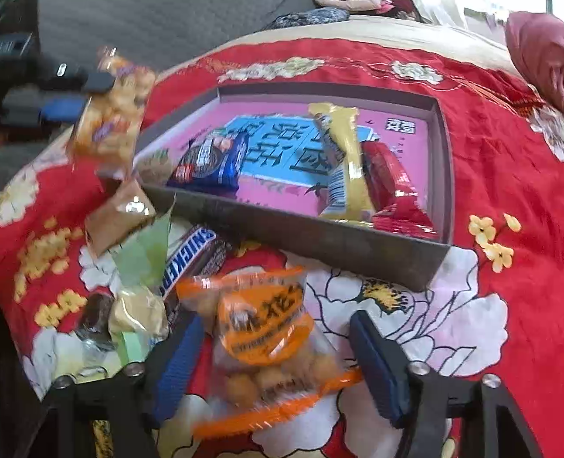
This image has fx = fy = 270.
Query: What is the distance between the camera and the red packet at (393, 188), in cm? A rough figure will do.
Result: 14
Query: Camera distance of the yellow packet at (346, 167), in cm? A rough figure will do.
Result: 15
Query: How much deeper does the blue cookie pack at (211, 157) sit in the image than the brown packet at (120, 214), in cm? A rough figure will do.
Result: 3
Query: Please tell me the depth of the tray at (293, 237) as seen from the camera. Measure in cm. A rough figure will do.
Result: 15
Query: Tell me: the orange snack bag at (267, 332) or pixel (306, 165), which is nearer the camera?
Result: orange snack bag at (267, 332)
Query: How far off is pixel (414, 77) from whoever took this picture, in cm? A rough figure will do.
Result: 34
